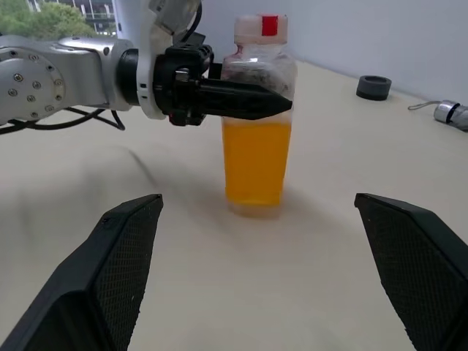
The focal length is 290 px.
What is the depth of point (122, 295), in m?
0.068
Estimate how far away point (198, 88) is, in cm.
22.8
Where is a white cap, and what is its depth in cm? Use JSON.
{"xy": [262, 29], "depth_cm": 23.3}
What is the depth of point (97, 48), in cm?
24.5
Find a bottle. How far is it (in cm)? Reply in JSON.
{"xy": [267, 66], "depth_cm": 22.7}
